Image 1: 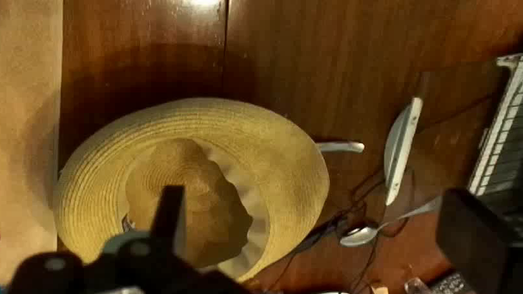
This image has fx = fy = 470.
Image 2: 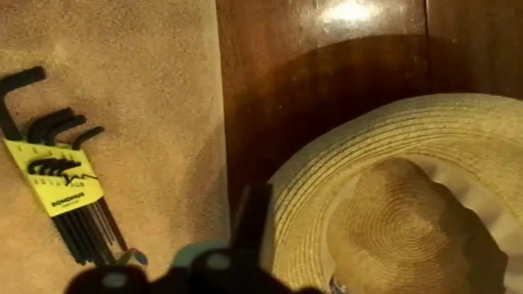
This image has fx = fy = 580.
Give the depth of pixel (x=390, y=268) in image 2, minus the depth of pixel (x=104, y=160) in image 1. 11.8 centimetres
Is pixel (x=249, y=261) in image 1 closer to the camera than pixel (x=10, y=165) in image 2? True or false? False
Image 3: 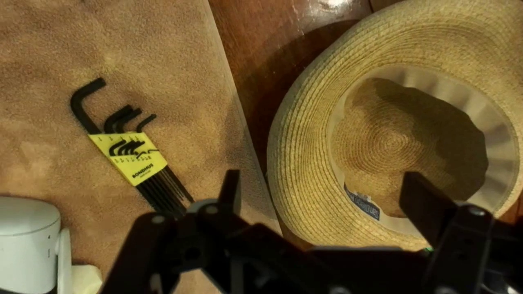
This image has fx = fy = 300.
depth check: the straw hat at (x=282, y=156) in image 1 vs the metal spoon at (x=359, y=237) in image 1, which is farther The metal spoon
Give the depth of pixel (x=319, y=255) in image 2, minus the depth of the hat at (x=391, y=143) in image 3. 7.8 centimetres
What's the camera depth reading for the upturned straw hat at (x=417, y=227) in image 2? Roughly 56.3 centimetres
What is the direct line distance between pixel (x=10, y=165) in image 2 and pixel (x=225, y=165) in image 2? Roughly 17.4 centimetres
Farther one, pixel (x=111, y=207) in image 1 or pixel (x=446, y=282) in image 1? Pixel (x=446, y=282) in image 1
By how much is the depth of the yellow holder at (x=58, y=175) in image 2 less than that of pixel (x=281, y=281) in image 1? 36.9 centimetres
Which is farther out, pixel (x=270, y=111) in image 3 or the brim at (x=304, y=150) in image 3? Pixel (x=270, y=111) in image 3
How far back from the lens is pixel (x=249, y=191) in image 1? Roughly 55.3 centimetres
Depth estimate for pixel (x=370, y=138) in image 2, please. Roughly 41.5 centimetres
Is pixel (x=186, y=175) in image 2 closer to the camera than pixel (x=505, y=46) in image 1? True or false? True
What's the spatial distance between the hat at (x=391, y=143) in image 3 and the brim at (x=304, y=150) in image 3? Roughly 16.9 centimetres
